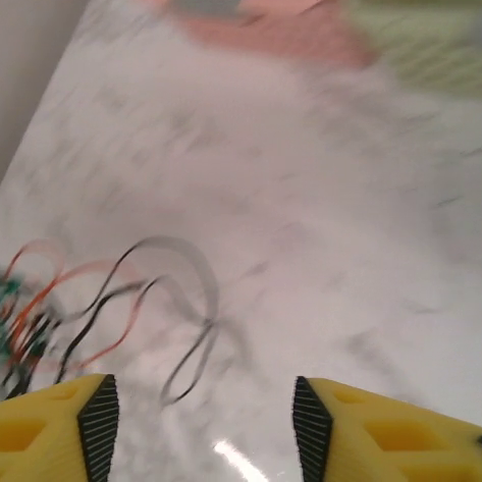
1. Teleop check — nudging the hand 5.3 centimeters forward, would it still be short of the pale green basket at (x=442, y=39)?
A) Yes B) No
A
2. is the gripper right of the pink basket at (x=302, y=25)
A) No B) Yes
A
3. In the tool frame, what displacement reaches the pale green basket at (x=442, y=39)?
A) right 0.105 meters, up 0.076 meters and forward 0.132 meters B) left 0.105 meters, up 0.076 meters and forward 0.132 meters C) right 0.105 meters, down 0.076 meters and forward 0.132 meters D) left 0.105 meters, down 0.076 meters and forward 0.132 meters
A
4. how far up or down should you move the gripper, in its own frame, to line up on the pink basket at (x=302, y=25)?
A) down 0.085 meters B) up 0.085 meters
B
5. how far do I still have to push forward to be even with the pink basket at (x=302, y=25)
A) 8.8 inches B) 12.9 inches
A
